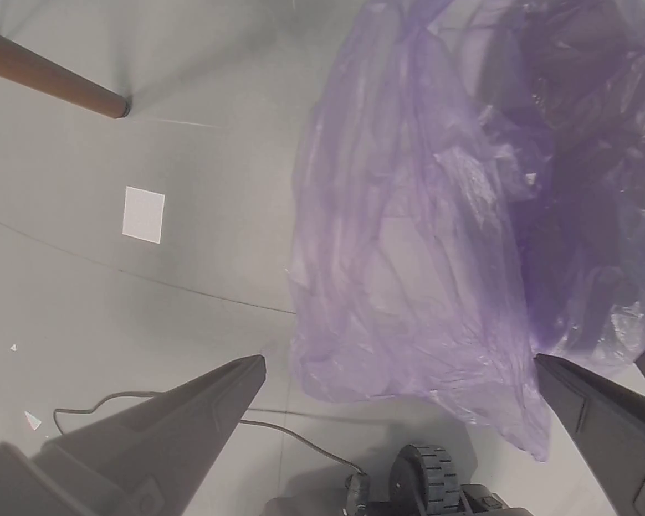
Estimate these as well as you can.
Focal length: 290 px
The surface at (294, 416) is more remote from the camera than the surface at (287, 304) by 0.058m.
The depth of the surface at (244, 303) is 0.376m.
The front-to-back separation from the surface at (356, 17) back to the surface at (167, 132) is 0.047m.
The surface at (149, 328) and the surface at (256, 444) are 0.252m apart.
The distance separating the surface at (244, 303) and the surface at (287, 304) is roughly 0.056m.
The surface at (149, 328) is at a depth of 0.393m.
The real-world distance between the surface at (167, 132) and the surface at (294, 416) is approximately 0.429m.
